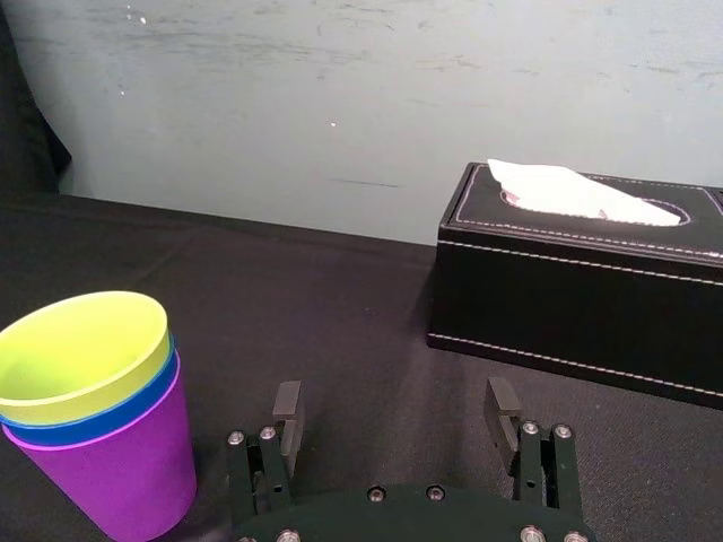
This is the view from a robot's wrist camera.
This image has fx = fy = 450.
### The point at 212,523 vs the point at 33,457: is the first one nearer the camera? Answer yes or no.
no

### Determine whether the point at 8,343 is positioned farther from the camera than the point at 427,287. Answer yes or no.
no

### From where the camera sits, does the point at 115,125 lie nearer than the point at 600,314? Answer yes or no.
no

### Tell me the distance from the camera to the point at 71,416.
Roughly 14.4 cm.

